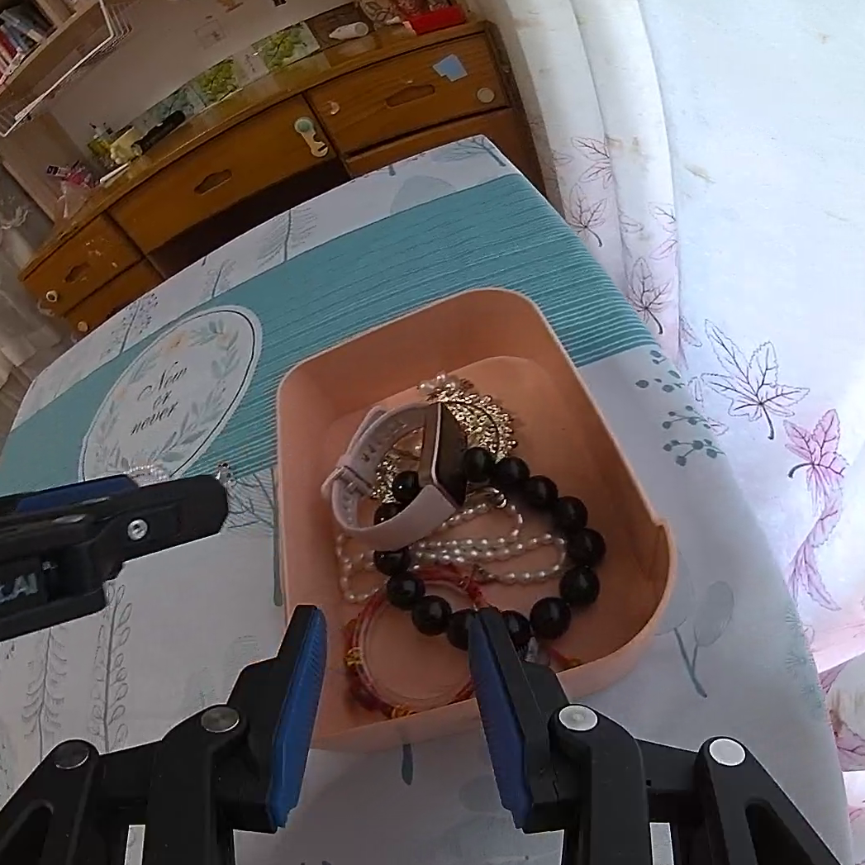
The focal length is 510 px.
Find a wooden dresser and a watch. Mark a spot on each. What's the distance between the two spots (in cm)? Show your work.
Wooden dresser: at (362, 105), depth ≈ 70.3 cm
Watch: at (439, 471), depth ≈ 18.3 cm
Offset in the image plane ≈ 70.4 cm
Depth offset = 70.3 − 18.3 = 52.0 cm
Distance = √(offset in the image plane² + depth offset²) = √(70.4² + 52.0²) = 87.5 cm
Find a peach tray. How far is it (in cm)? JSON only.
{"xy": [486, 336], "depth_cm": 24.4}
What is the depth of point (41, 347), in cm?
108.9
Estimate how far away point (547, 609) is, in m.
0.17
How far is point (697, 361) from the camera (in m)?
0.36
